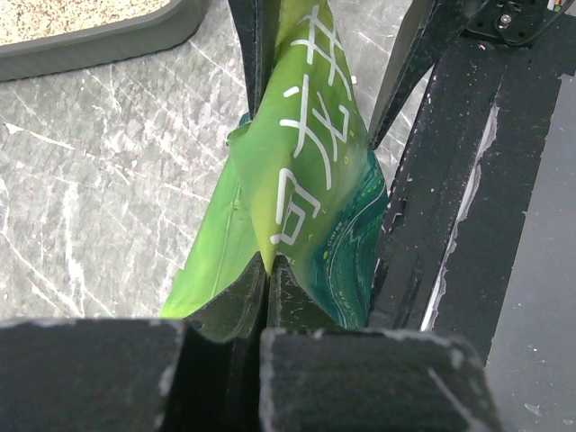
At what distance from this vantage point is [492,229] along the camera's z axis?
0.31 meters

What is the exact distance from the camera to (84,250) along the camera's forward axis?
1.160 feet

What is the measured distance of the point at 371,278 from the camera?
257mm

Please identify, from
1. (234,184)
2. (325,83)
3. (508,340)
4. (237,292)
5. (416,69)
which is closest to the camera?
(237,292)

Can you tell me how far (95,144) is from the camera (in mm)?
381

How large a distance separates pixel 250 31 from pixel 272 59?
2.3 cm

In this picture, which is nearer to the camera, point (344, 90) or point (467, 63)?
point (344, 90)

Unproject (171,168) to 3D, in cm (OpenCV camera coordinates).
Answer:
(-11.9, -5.1, 36.4)

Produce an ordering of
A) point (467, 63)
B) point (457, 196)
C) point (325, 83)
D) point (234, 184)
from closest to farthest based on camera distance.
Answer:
point (325, 83), point (234, 184), point (457, 196), point (467, 63)

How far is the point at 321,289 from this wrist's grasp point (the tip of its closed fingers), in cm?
4.8

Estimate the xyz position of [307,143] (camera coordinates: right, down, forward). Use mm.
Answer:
(9, -31, 148)

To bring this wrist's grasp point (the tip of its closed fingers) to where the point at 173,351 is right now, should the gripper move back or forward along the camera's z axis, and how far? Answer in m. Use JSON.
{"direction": "back", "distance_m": 0.115}

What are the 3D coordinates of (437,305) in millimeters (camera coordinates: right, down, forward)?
(128, 74, 298)

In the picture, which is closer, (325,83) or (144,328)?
(144,328)

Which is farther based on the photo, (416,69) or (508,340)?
(508,340)

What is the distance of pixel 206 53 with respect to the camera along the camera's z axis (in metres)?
0.39

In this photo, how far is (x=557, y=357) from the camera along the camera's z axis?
0.28m

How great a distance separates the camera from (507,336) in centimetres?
28.7

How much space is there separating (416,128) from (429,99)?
0.03 meters

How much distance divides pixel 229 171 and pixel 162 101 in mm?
238

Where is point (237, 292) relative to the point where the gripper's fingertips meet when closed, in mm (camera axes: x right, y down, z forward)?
(-8, 3, -51)

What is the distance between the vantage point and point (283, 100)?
0.15m

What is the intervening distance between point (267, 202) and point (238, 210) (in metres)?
0.05

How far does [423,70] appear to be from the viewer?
0.14 metres

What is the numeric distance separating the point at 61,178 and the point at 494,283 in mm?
438

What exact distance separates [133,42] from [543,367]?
48.5cm

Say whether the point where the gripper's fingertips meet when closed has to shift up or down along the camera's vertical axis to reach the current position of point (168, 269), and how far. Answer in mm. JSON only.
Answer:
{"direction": "down", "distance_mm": 32}
